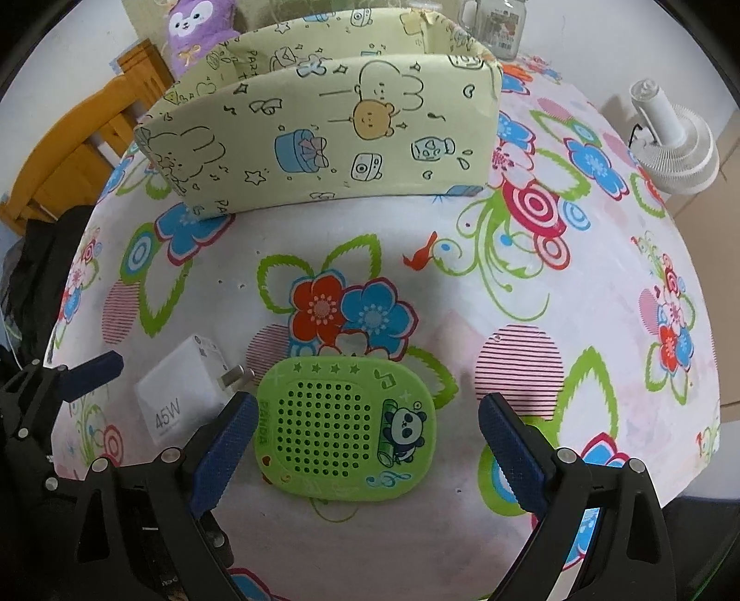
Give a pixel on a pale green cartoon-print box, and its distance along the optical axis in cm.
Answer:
(323, 138), 12.2 cm

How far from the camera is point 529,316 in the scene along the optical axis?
0.145 m

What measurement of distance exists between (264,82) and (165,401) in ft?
0.529

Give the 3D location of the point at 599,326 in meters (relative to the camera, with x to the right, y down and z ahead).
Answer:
(0.150, 0.006, 0.139)

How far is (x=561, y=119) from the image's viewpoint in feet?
0.682

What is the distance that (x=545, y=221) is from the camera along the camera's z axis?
6.47 inches

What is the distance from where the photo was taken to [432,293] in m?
0.153

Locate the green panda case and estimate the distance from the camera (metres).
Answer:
(347, 430), 0.126 metres

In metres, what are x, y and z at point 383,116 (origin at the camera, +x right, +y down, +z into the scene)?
(0.007, -0.094, 0.110)

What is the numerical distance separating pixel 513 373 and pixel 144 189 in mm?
361

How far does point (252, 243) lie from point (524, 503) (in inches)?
7.66

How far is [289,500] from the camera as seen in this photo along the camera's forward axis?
12.3 centimetres

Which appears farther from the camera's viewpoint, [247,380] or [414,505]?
[247,380]

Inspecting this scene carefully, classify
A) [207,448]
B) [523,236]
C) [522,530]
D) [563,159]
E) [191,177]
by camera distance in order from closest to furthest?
[207,448], [522,530], [191,177], [523,236], [563,159]

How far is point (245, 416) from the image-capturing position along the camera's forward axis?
0.098m

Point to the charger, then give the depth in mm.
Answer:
(181, 397), 117 mm

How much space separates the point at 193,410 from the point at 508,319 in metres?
0.172

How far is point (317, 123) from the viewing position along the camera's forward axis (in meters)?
0.112

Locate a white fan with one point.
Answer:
[670,143]

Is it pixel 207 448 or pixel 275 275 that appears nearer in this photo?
pixel 207 448

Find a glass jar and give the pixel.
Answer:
[500,23]

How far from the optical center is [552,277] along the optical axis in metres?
0.151
